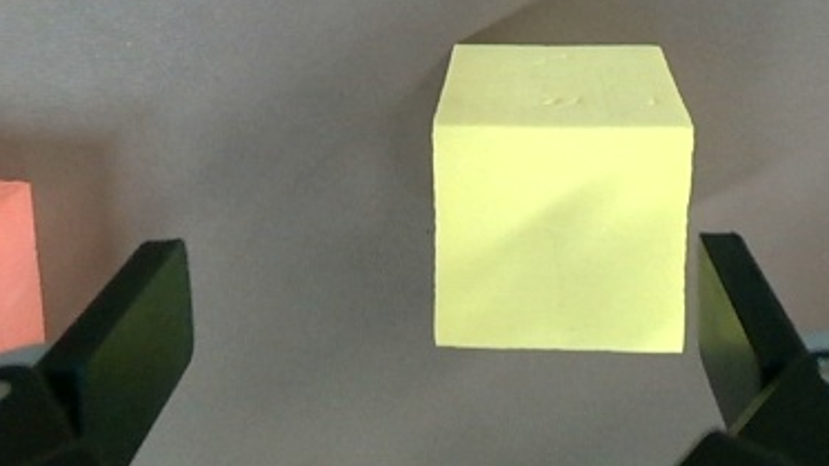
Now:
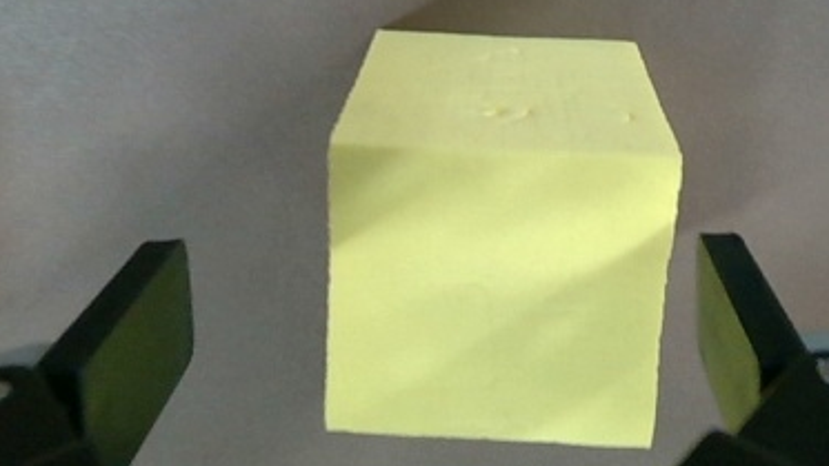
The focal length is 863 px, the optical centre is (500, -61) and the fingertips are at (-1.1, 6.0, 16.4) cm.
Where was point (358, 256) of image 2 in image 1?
[456, 210]
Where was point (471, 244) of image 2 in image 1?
[538, 198]
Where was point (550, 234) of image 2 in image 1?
[597, 188]
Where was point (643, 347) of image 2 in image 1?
[671, 272]
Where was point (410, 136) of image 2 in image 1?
[490, 120]
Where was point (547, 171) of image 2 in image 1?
[593, 141]
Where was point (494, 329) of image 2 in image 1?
[558, 265]
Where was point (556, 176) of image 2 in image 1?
[600, 144]
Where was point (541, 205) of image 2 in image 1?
[589, 166]
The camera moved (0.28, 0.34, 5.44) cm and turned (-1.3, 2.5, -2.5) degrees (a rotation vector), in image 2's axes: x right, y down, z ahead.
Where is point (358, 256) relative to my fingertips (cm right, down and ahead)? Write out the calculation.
Match in image 1: (456, 210)
Lens distortion: small
Corrected for the turn = (456, 210) rotated by (1.3, -2.5, 2.5) degrees = (407, 187)
Shift in y = 187 - 256 = -69 px
Pixels from centre = 187 - (-61) = 248 px
Depth = (focal length * move down - pixels from centre * move ahead) / shift = (863 * 0.34 - 248 * 5.44) / (-69) = (293.42 - 1349.12) / (-69) = -1055.7 / (-69) = 15.3 cm
Right of the camera = (x - centre x) * depth / focal length = (358 - 500) * 15.3 / 863 = -2.5 cm
Down from the camera = (y - centre y) * depth / focal length = (256 - (-61)) * 15.3 / 863 = 5.6 cm
Offset = (right, down, depth) - fingertips = (-2.5, 5.6, 15.3) - (-1.1, 6.0, 16.4) = (-1.4, -0.4, -1.1) cm
Would the fingertips close on that exact spot? yes
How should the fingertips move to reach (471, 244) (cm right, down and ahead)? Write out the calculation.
Match in image 1: (538, 198)
Lens distortion: small
Corrected for the turn = (538, 198) rotated by (1.3, -2.5, 2.5) degrees = (489, 177)
Shift in y = 177 - 244 = -67 px
Pixels from centre = 177 - (-61) = 238 px
Depth = (focal length * move down - pixels from centre * move ahead) / shift = (863 * 0.34 - 238 * 5.44) / (-67) = (293.42 - 1294.72) / (-67) = -1001.3 / (-67) = 14.9 cm
Right of the camera = (x - centre x) * depth / focal length = (471 - 500) * 14.9 / 863 = -0.5 cm
Down from the camera = (y - centre y) * depth / focal length = (244 - (-61)) * 14.9 / 863 = 5.3 cm
Offset = (right, down, depth) - fingertips = (-0.5, 5.3, 14.9) - (-1.1, 6.0, 16.4) = (0.6, -0.7, -1.5) cm
Would the fingertips close on that exact spot? yes
